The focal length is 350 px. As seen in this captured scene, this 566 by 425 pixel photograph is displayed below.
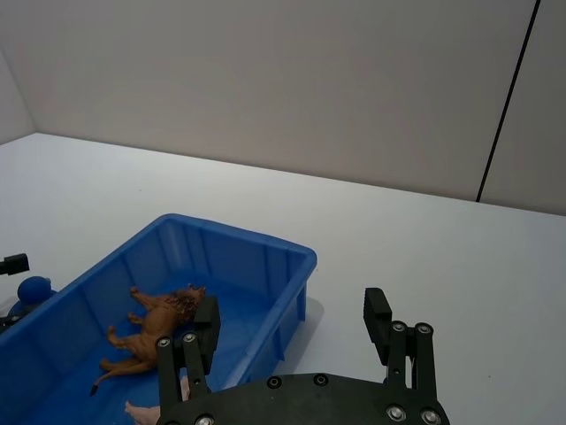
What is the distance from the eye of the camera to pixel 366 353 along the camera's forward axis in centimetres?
30.9

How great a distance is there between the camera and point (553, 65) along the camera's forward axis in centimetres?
39.0

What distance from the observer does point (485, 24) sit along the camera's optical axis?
0.40 meters

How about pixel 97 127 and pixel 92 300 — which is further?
pixel 97 127

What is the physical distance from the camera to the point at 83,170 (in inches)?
25.33

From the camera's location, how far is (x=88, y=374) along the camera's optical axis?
0.972 ft

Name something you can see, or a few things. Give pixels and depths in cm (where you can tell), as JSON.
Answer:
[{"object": "box", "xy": [265, 244], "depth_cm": 33.0}, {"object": "brown doll", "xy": [155, 332]}]

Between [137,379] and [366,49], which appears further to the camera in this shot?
[366,49]

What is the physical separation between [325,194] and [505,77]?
270mm

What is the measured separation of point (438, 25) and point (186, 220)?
0.38m

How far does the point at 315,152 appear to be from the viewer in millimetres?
574

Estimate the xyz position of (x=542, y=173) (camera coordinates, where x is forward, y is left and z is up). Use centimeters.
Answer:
(45.2, -34.2, 5.1)

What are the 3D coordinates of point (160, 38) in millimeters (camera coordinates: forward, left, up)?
(571, 200, 288)

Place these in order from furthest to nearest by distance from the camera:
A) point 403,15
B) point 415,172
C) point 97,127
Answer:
point 97,127
point 415,172
point 403,15

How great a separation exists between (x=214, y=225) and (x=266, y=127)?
0.28 m

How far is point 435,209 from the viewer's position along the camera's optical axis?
48.7cm

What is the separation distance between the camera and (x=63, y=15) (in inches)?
24.52

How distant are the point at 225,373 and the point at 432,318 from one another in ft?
0.66
